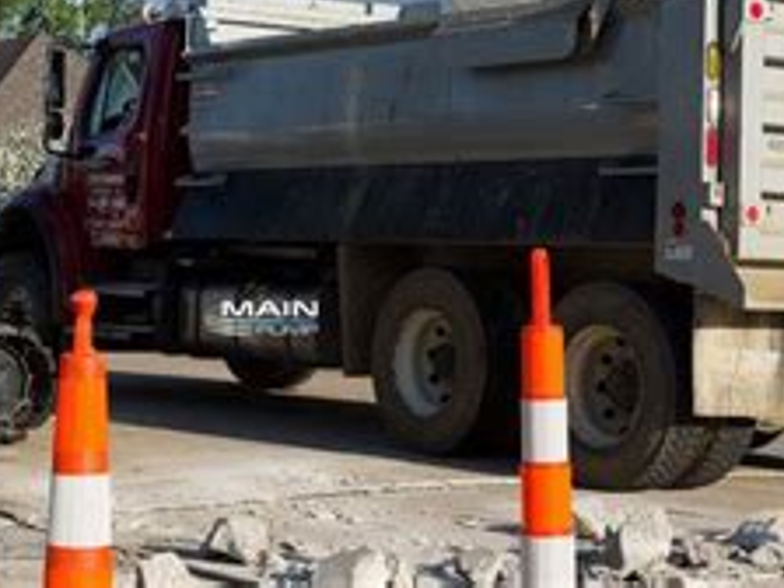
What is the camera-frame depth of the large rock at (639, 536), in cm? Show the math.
Edges: (604, 540), (673, 540)
Physical size across the line of sight ≈ 25.6 cm
Apparent size = 673 - 604 = 69 px
Focal length ≈ 2220 px
Distance from the camera = focal length * physical size / apparent size = 2220 * 25.6 / 69 = 823.7 cm
